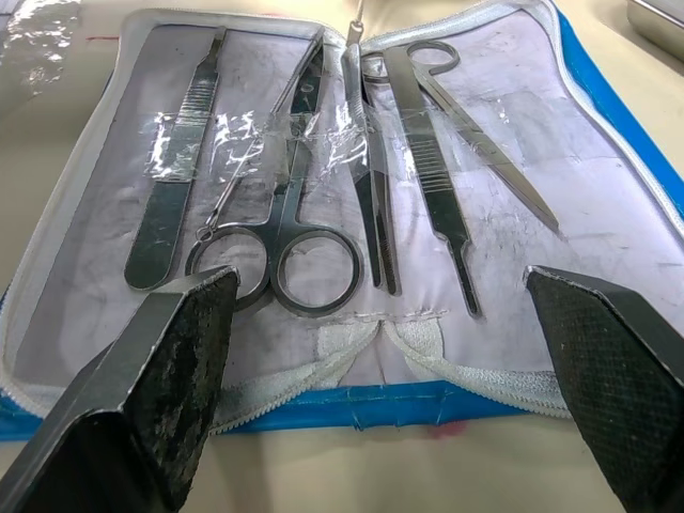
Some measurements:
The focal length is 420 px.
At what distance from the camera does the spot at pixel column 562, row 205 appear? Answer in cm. The camera is 11.7 cm from the spot at pixel column 562, row 205.
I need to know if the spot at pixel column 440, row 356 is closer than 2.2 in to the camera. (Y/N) N.
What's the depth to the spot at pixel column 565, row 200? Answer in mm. It's 118 mm away.
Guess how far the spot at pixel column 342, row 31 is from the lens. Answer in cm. It's 18.8 cm away.
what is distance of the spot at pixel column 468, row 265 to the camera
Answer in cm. Around 10.6 cm.
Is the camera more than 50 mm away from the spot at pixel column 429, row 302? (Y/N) Y.
